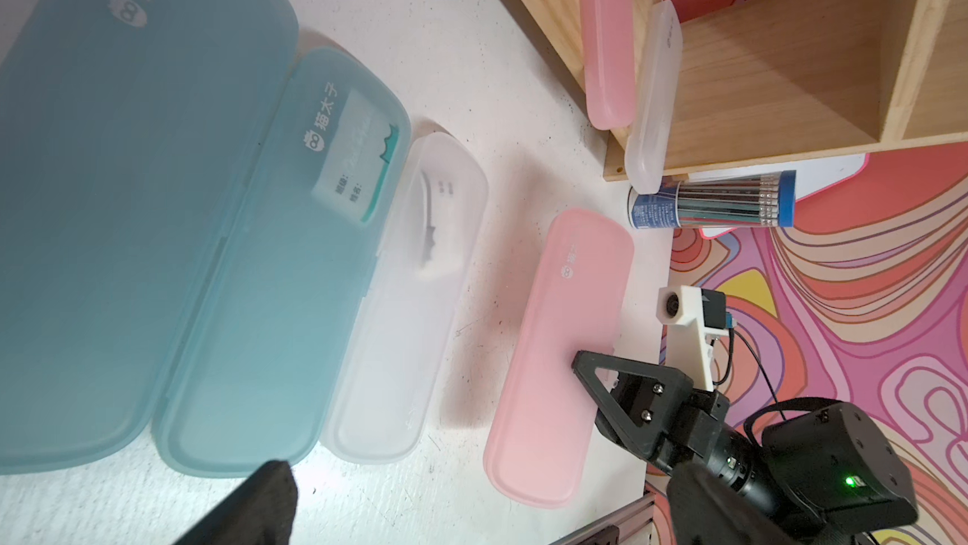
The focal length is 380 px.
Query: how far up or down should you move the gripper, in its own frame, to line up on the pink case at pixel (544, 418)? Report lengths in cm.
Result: down: 13.4 centimeters
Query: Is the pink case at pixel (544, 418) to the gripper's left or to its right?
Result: right
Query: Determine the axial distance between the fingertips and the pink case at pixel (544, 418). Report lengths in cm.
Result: 14.5 centimeters
